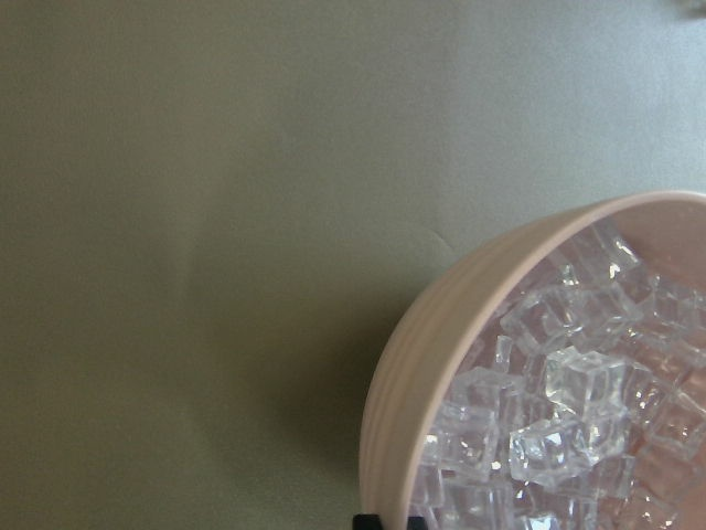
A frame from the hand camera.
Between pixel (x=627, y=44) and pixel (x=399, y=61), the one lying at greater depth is pixel (x=627, y=44).
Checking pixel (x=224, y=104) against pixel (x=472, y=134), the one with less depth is pixel (x=224, y=104).
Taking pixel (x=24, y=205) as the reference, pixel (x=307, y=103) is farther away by 42 millimeters.
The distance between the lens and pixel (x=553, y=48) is 274 millimeters.
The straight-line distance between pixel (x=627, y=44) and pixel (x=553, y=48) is 62 millimeters.
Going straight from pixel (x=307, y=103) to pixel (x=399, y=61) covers 51 millimeters.
